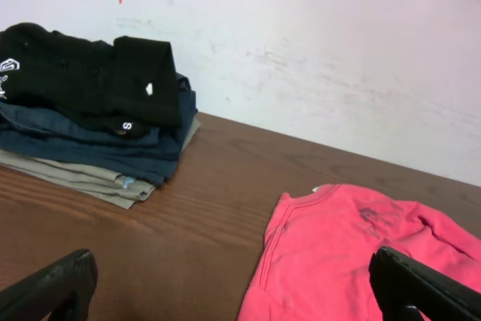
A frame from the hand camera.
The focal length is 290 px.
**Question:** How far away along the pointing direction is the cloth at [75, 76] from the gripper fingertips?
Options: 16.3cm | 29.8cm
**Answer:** 29.8cm

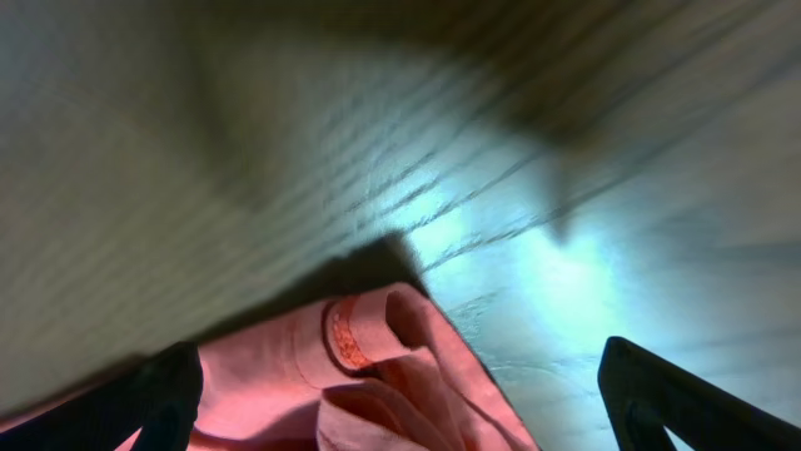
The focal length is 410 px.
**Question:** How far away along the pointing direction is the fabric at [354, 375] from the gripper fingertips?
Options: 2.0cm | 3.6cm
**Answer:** 2.0cm

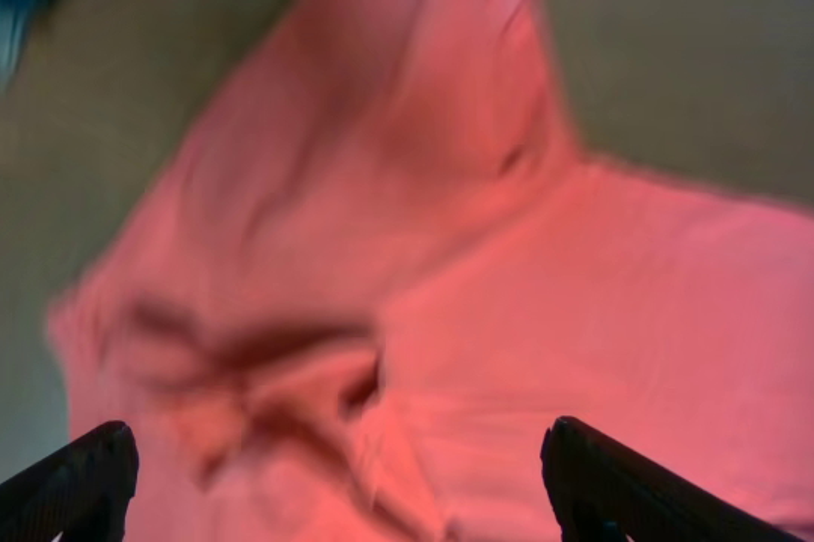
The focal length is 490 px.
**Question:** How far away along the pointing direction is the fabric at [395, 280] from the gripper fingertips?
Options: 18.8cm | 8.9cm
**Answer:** 18.8cm

